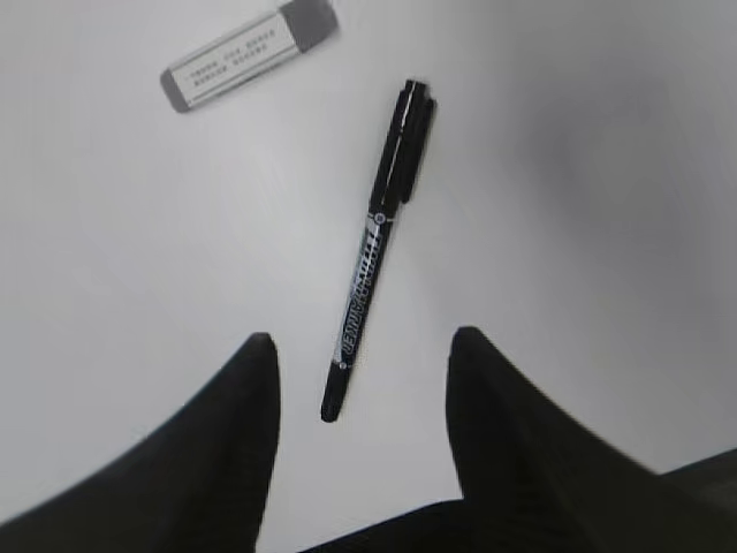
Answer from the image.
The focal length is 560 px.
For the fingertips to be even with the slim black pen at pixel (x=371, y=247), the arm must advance 94 millimetres.
